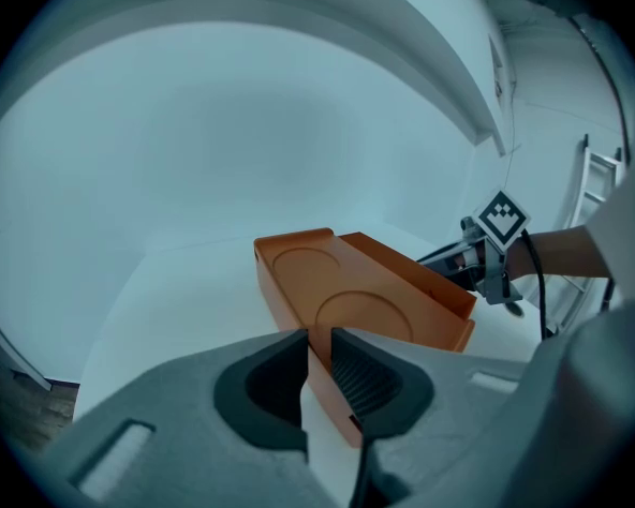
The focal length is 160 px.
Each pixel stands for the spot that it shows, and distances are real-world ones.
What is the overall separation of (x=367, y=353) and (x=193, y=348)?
23.2cm

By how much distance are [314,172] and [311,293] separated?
1.233ft

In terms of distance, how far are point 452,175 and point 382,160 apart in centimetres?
65.9

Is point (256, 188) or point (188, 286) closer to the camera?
point (188, 286)

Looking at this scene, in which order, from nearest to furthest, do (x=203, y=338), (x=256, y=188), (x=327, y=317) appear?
(x=327, y=317)
(x=203, y=338)
(x=256, y=188)

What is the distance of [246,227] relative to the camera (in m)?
0.404

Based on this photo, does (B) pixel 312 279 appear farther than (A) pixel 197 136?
No

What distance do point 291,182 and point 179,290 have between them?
35.3cm

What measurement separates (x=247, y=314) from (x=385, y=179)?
1.965ft

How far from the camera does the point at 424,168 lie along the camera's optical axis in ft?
1.994

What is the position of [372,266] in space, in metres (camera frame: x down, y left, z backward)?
(0.014, -0.064, -0.181)

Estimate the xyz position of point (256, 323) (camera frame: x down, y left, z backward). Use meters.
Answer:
(0.101, 0.089, -0.219)

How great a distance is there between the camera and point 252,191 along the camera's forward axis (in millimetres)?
369

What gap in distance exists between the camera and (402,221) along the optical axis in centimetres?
69.9

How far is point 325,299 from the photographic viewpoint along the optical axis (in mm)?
143

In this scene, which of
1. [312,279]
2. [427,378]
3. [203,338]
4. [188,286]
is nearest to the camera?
[427,378]

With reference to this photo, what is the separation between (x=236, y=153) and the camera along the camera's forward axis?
31.1cm

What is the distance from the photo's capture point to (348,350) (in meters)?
0.080

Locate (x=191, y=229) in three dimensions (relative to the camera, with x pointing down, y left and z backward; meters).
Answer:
(-0.059, 0.309, -0.338)

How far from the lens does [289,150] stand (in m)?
0.360

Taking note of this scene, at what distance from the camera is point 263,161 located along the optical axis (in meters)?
0.347

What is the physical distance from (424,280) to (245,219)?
0.403 metres
